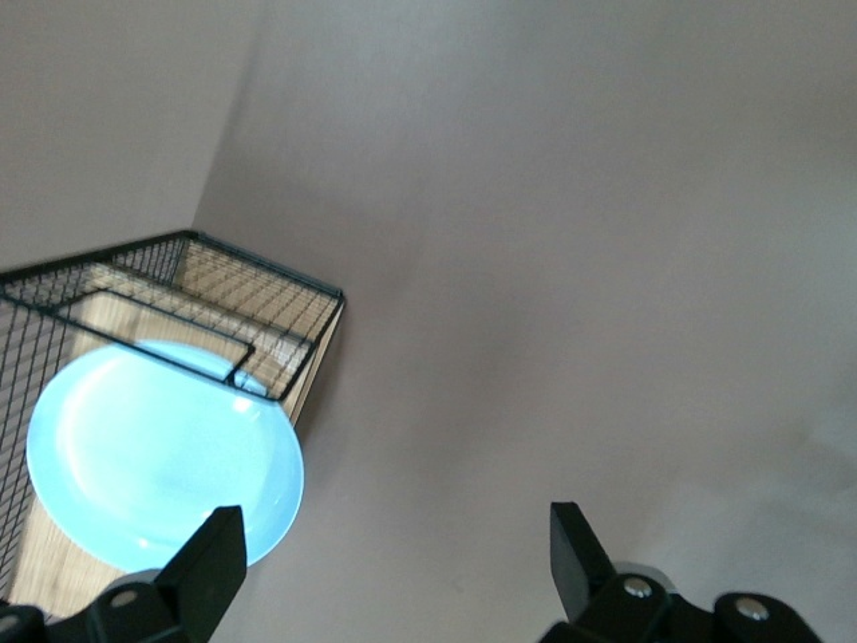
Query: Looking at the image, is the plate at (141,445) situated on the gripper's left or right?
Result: left
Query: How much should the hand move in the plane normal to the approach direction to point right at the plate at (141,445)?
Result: 18.9 centimeters to the left, 4.7 centimeters down
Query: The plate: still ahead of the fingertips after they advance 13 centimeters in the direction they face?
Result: yes
